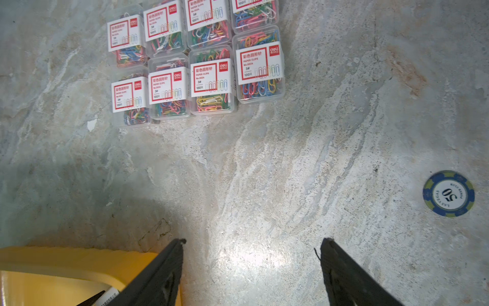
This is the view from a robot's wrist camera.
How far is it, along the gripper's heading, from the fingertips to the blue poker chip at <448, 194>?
I'd say 7.1 cm.
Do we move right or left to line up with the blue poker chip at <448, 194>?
right
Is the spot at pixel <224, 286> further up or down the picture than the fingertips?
In the picture, the spot at pixel <224, 286> appears further down.
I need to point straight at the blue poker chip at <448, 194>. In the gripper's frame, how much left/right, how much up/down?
It's 19.4 cm to the right and 2.2 cm down in the gripper's frame.
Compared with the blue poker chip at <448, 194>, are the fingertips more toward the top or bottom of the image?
The fingertips are closer to the bottom edge than the blue poker chip at <448, 194>.
